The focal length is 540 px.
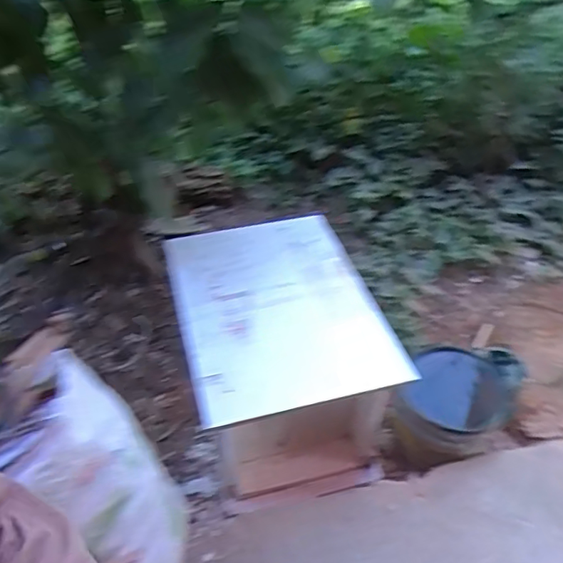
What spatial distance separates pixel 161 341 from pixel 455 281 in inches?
51.25

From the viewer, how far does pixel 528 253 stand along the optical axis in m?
2.49

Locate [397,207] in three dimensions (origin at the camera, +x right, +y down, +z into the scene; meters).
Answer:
(0.551, -0.354, 2.553)

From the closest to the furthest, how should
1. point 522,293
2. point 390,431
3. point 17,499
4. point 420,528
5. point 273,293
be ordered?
point 17,499, point 420,528, point 273,293, point 390,431, point 522,293

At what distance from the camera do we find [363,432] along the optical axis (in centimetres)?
181.1

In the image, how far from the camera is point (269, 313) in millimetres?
1588

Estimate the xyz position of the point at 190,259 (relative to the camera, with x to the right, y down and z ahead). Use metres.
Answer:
(-0.301, -0.072, 1.777)

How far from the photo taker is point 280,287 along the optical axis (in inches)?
65.33

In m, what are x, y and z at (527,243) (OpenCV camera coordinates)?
(1.146, -0.177, 2.497)

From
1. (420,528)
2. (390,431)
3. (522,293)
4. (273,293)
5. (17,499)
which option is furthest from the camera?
(522,293)

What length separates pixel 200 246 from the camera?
5.934ft

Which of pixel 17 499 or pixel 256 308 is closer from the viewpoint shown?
pixel 17 499

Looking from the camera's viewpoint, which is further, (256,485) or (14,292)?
(14,292)

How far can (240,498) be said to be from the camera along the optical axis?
1.67 meters

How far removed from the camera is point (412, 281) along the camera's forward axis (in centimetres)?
222.6

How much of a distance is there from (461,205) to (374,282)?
2.434ft

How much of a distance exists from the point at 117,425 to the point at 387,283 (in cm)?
137.9

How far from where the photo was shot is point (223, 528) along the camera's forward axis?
58.91 inches

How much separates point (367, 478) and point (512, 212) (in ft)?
4.91

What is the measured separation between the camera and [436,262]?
2498 millimetres

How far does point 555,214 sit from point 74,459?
2.36 metres

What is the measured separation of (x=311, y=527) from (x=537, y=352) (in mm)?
1222

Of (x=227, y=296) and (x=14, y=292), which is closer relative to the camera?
(x=227, y=296)
